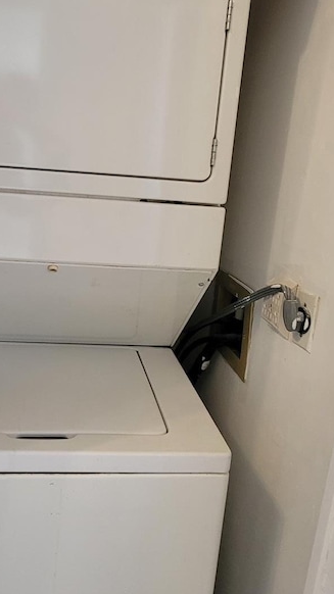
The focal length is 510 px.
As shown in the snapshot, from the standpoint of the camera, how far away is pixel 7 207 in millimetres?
1095

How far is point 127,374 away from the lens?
1311 millimetres

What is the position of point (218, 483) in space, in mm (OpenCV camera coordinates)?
(95, 359, 1029)

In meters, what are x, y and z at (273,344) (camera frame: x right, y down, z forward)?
(0.26, 0.11, 1.30)

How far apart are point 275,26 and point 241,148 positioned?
13.4 inches

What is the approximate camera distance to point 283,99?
129 centimetres

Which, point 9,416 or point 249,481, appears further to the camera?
point 249,481

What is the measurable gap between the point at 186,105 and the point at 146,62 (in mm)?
128

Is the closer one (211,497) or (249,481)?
(211,497)

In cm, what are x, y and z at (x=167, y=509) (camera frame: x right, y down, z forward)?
(0, 41, 102)

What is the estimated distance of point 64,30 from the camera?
1.02 metres

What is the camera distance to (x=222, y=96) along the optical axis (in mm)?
1140

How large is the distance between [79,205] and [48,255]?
0.45 ft

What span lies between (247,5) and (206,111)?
0.83 ft

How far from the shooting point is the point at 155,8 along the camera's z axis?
1.05 metres

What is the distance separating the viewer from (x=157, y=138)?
3.68ft

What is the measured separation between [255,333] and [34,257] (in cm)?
63

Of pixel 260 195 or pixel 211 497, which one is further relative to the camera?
pixel 260 195

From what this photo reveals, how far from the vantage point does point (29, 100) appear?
3.41 feet

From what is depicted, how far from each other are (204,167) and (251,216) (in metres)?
0.31

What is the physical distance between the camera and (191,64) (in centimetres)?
110
